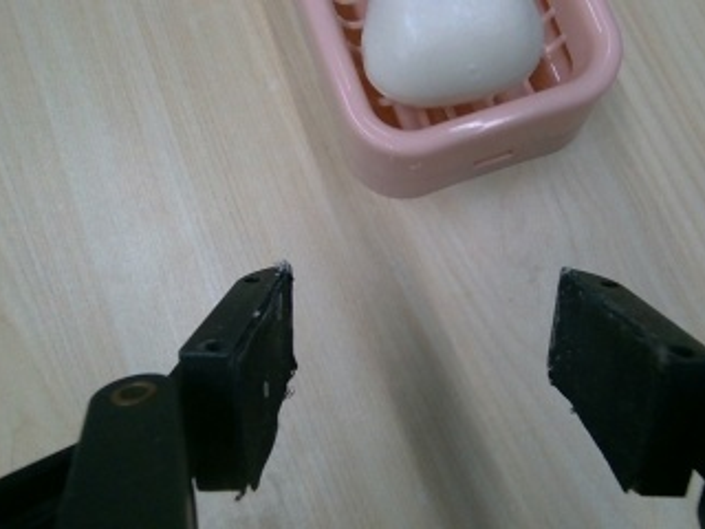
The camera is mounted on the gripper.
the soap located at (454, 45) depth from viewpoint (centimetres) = 12
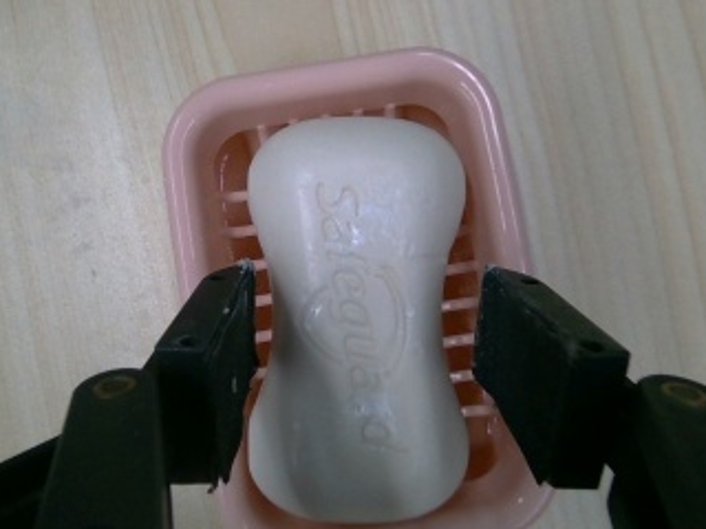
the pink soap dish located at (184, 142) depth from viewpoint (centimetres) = 11
